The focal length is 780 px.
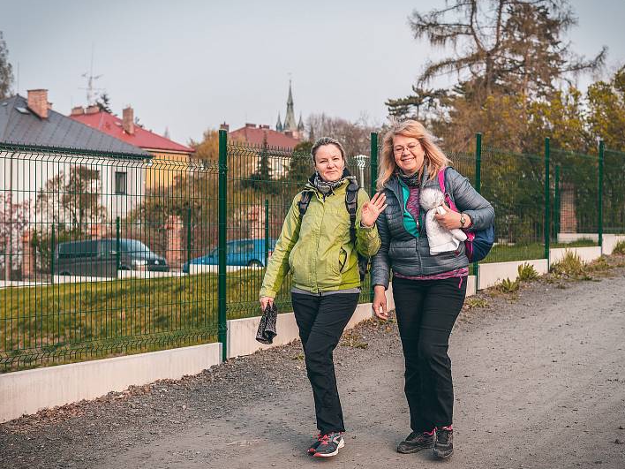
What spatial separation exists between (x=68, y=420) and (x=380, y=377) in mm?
3098

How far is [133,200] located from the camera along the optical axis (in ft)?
25.5

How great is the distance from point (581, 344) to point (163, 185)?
17.0 feet

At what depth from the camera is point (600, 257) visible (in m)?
15.9

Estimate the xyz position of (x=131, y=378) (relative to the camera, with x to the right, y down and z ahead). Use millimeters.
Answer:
(-1776, 1416, 7701)

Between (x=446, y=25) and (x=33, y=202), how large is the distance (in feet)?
103

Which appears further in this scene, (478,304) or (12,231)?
(478,304)

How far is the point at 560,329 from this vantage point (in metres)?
10.0

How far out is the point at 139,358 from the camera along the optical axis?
25.5ft

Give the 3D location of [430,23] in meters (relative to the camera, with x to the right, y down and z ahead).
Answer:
(5.44, -9.74, 35.92)

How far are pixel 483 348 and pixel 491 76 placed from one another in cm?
2806

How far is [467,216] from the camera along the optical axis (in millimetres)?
5187

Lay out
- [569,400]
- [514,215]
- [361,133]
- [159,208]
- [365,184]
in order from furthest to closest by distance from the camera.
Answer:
[361,133] > [514,215] > [365,184] > [159,208] > [569,400]

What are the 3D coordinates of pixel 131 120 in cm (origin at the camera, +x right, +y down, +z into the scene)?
(-1445, -907, 6236)

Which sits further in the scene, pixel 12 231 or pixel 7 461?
pixel 12 231

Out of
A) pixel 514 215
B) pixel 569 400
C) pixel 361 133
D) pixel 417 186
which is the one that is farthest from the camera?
pixel 361 133

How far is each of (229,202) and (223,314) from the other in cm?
126

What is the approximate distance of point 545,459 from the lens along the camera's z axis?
206 inches

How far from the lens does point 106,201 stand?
7.61m

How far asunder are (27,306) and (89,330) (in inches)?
26.7

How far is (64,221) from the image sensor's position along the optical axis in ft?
24.1

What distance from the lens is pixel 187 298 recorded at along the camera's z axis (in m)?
8.50

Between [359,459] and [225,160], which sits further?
[225,160]
